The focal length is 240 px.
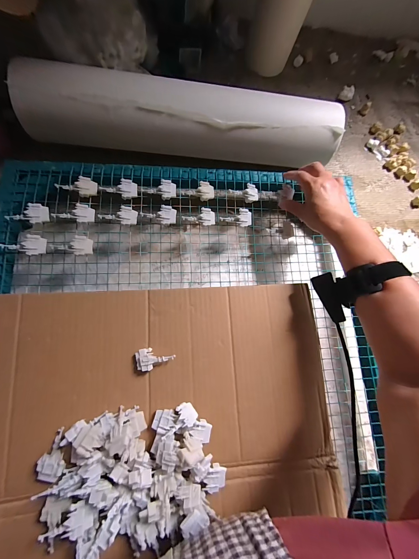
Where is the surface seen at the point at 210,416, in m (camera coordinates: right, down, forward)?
(0.002, 0.191, 0.329)

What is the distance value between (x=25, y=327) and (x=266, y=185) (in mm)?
432

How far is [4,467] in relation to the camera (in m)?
0.28

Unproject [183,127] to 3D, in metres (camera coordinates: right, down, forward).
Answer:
(-0.043, -0.254, 0.394)

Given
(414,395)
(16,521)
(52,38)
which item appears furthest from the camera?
(52,38)

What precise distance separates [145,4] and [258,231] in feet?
1.60

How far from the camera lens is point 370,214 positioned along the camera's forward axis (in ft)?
1.71

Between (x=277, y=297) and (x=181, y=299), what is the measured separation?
0.492 ft

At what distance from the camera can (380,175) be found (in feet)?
1.77

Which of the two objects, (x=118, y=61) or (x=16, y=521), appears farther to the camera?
(x=118, y=61)

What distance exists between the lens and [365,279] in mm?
280

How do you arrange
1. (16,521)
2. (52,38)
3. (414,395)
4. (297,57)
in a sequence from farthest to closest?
1. (297,57)
2. (52,38)
3. (16,521)
4. (414,395)

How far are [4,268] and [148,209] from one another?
22.2 cm

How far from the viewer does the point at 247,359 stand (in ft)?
1.15

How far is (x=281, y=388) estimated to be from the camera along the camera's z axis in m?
0.34

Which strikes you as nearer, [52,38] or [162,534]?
[162,534]

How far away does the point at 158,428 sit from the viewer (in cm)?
30.5

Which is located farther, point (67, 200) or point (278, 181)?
point (278, 181)

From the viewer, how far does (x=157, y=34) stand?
1.560 feet

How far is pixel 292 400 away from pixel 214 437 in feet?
0.40

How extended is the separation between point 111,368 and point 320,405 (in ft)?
0.99

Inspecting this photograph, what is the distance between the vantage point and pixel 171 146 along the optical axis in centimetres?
41.9

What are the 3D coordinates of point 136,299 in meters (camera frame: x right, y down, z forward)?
(-0.107, 0.030, 0.348)
